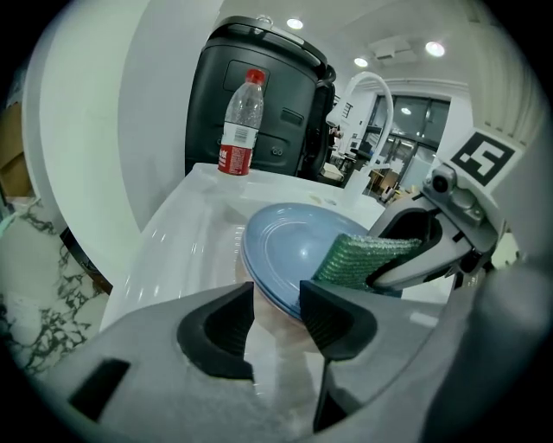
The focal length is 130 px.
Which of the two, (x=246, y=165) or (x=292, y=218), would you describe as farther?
(x=246, y=165)

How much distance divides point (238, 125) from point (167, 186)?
197 mm

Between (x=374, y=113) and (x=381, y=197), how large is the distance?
13.279ft

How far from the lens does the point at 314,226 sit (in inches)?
8.43

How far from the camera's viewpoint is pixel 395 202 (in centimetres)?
12.6

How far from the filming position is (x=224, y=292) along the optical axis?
72 mm

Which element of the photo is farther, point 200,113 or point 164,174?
point 200,113

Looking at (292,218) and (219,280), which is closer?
(219,280)

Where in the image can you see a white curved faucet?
(389, 110)

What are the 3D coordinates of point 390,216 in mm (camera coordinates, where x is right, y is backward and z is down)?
(128, -120, -3)

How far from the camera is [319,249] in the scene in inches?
7.40

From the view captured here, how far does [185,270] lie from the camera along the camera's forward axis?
0.11 m

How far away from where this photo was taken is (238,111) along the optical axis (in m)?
0.17

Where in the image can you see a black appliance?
(293, 88)

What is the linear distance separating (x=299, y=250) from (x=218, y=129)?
0.51 metres

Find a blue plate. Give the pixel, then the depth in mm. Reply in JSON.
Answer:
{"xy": [289, 246], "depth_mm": 176}

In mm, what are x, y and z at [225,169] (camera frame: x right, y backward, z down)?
(-94, -227, -93)

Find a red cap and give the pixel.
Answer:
(254, 76)

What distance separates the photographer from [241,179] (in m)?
0.25

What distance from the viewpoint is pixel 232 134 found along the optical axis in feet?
0.63

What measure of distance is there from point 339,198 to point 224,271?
15.49 inches

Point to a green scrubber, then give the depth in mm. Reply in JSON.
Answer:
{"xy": [364, 257], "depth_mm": 86}
